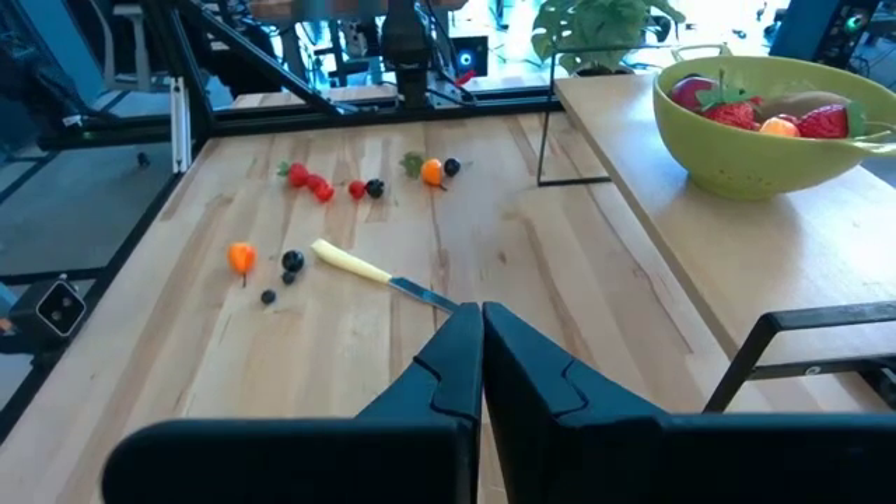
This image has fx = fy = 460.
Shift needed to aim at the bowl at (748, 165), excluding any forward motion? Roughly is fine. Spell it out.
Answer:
one hundred eighty-one millimetres to the right, then five millimetres up
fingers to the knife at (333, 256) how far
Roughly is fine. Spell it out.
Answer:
four hundred twenty-six millimetres
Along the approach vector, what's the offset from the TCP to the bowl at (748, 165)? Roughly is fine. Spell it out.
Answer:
one hundred ninety-one millimetres
